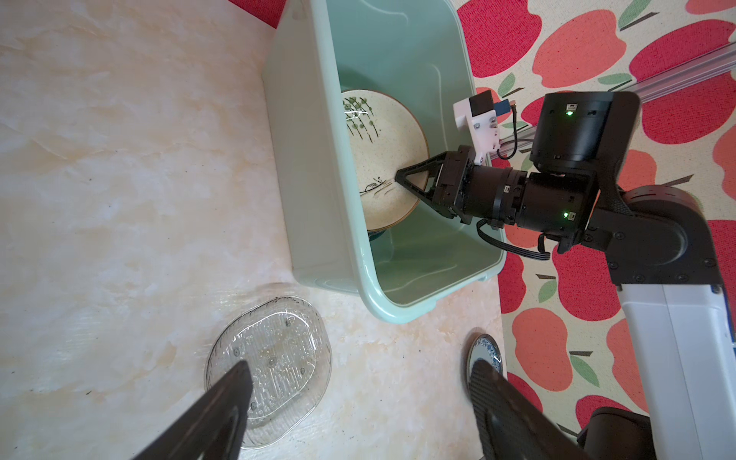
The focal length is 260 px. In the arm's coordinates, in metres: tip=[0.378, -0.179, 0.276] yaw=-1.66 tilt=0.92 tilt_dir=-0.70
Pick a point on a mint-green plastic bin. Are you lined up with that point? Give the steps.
Mint-green plastic bin: pixel (389, 46)
Spot straight below the gripper: (221, 320)
Gap right in the image ≈ 0.170 m
Gap up in the image ≈ 0.374 m
Image right, in the arm's axes = (cos(yaw), sin(yaw)) = (cos(-1.66), sin(-1.66)) = (-0.089, -0.996)
Image up, in the arm's axes = (-sin(yaw), cos(yaw)) = (0.996, -0.089)
Move = gap right × image right + gap up × image up = 0.170 × (-0.089, -0.996) + 0.374 × (0.996, -0.089) = (0.357, -0.203) m
New position = tip + move = (0.378, -0.179) + (0.357, -0.203) = (0.735, -0.382) m
Distance to move = √(0.357² + (-0.203)²) = 0.411 m
Lined up (within 0.02 m)? 0.411 ≥ 0.02, so no
